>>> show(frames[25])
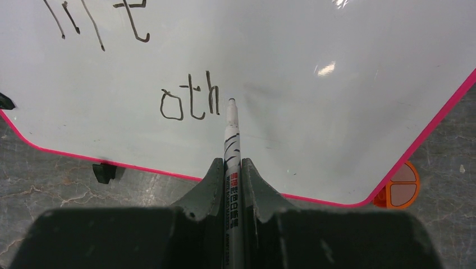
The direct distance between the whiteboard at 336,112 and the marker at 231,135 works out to 9.7 cm.
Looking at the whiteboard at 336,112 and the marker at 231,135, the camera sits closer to the marker.
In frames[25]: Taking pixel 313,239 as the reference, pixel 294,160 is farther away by 20.8 cm.
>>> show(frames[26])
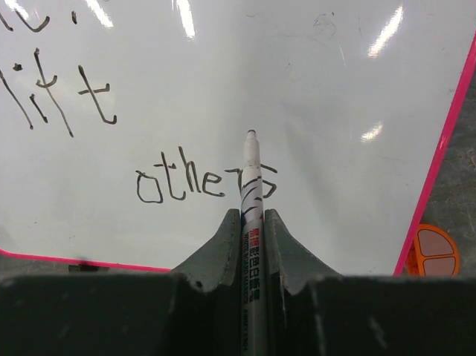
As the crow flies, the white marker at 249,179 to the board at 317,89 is 8.1 cm.
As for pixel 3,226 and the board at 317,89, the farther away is pixel 3,226.
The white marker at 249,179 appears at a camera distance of 14.7 cm.
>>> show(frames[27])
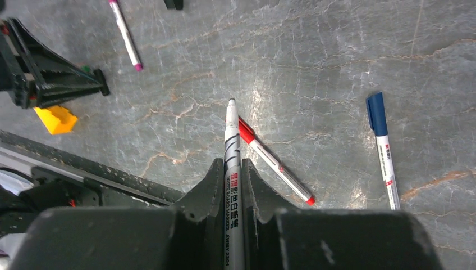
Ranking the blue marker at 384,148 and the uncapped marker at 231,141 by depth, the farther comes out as the blue marker.
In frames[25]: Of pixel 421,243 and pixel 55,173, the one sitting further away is pixel 55,173.
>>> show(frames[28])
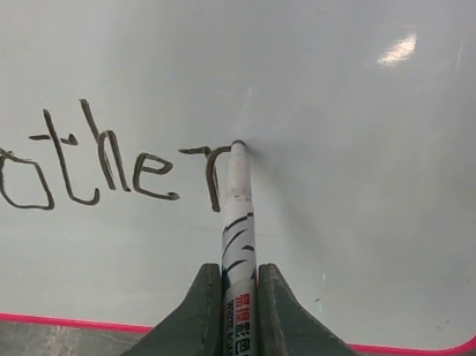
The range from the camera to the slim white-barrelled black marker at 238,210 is 14.5 cm.
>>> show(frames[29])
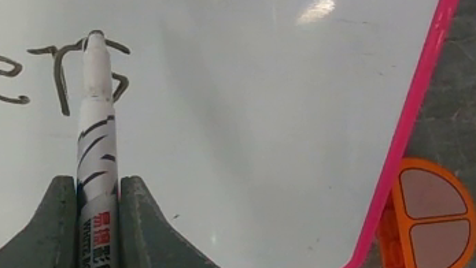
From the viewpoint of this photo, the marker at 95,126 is 14.2 cm away.
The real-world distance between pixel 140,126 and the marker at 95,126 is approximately 9.8 cm.
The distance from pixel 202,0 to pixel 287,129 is 6.6 cm.
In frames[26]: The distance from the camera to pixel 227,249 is 9.3 cm.
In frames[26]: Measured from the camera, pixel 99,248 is 32.8 cm away.
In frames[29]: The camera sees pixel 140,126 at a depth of 24.0 cm.
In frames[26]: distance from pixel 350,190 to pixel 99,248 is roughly 24.9 cm
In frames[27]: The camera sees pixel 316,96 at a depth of 26.2 cm.
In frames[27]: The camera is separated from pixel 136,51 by 34.8 cm.
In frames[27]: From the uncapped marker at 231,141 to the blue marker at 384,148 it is 17.3 cm.
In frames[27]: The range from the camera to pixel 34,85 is 29.5 cm.
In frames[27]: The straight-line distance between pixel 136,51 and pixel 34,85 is 13.1 cm.
